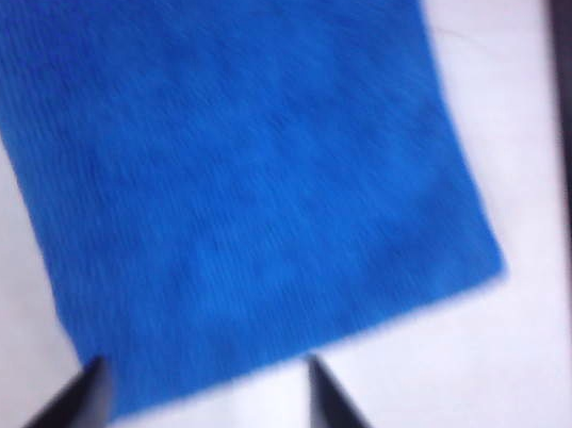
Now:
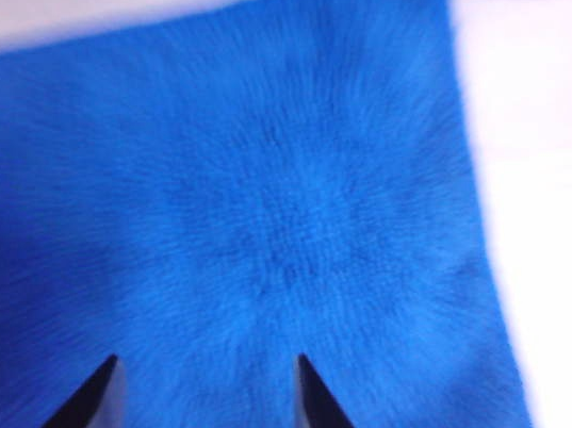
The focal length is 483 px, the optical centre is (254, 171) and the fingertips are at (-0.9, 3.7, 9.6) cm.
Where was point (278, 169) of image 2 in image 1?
[285, 35]
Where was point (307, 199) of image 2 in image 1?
[308, 58]
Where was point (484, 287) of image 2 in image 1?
[441, 123]
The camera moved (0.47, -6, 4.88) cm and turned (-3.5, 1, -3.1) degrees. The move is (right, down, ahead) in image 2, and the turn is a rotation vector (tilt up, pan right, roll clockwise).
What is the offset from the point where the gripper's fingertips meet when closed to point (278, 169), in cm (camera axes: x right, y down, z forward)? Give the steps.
In image 1: (285, 35)
Lens distortion: small
Without the rotation = (285, 35) rotated by (3.5, -1, 3.1) degrees = (285, 4)
Shift in y = 4 - 169 = -165 px
Pixels from centre = 4 - 171 = -167 px
Depth = (focal length · move down - pixels from centre · move ahead) / shift = (483 · (-6) - (-167) · 4.88) / (-165) = (-2898 - (-814.96)) / (-165) = -2083.04 / (-165) = 12.6 cm
Right of the camera = (x - centre x) · depth / focal length = (278 - 254) · 12.6 / 483 = 0.6 cm
Down from the camera = (y - centre y) · depth / focal length = (169 - 171) · 12.6 / 483 = -0.1 cm
Offset = (right, down, depth) - fingertips = (0.6, -0.1, 12.6) - (-0.9, 3.7, 9.6) = (1.5, -3.8, 3.0) cm
If I closed now, would that point be between the fingertips? no
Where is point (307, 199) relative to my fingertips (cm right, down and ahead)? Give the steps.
In image 1: (308, 58)
Lens distortion: small
Without the rotation = (308, 58) rotated by (3.5, -1, 3.1) degrees = (307, 30)
Shift in y = 30 - 199 = -169 px
Pixels from centre = 30 - 171 = -141 px
Depth = (focal length · move down - pixels from centre · move ahead) / shift = (483 · (-6) - (-141) · 4.88) / (-169) = (-2898 - (-688.08)) / (-169) = -2209.92 / (-169) = 13.1 cm
Right of the camera = (x - centre x) · depth / focal length = (307 - 254) · 13.1 / 483 = 1.4 cm
Down from the camera = (y - centre y) · depth / focal length = (199 - 171) · 13.1 / 483 = 0.8 cm
Offset = (right, down, depth) - fingertips = (1.4, 0.8, 13.1) - (-0.9, 3.7, 9.6) = (2.3, -2.9, 3.5) cm
If I closed now, would that point be between the fingertips? no
